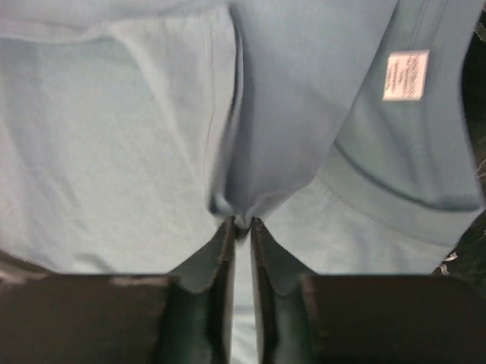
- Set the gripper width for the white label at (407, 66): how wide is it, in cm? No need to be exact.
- roughly 2 cm
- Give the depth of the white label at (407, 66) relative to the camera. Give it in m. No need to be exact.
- roughly 0.18 m
